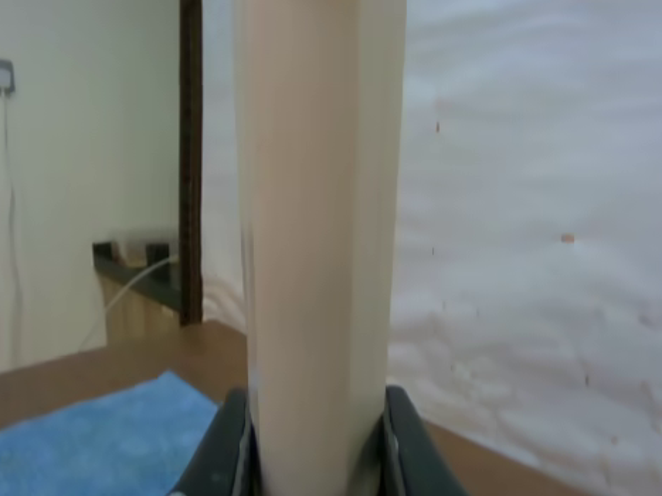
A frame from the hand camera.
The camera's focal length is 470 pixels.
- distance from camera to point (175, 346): 81.0 centimeters
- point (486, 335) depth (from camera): 53.1 centimeters
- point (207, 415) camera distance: 58.9 centimeters
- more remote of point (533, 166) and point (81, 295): point (81, 295)
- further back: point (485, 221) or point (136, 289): point (136, 289)
